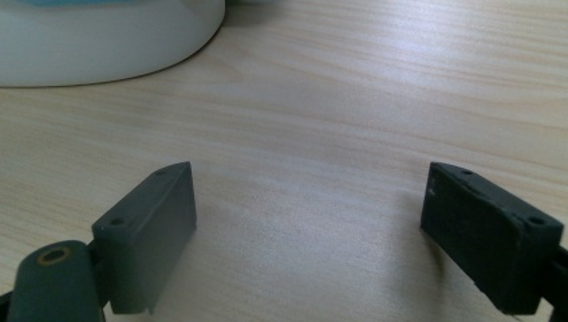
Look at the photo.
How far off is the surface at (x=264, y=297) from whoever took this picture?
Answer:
0.096 m
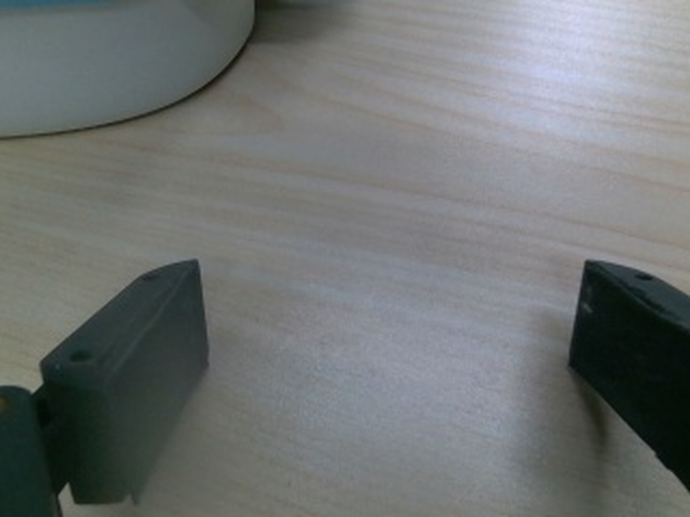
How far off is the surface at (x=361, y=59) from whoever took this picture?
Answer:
0.153 m
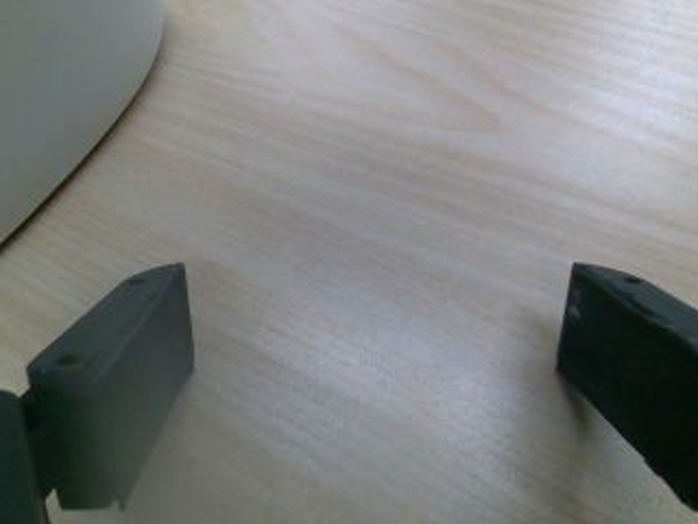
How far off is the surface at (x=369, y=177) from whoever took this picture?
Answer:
0.134 m
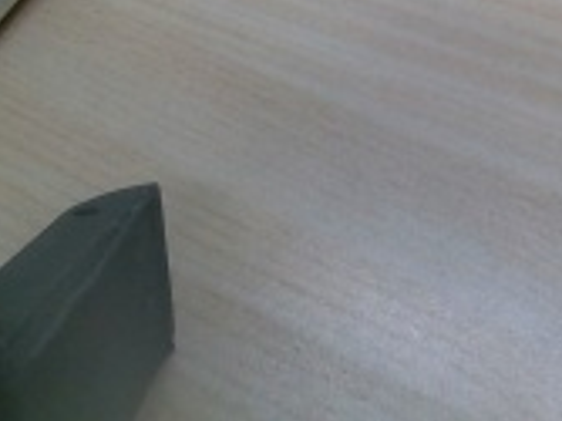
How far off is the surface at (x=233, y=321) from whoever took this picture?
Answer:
0.114 m
